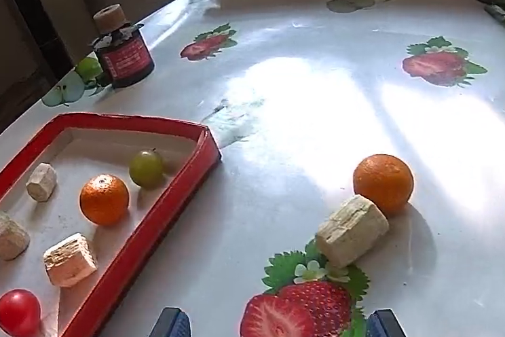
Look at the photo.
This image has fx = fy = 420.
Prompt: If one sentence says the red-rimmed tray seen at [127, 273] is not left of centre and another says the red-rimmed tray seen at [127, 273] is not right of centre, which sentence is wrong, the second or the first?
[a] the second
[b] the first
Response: b

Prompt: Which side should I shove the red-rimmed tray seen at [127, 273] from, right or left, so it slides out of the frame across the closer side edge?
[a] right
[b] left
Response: a

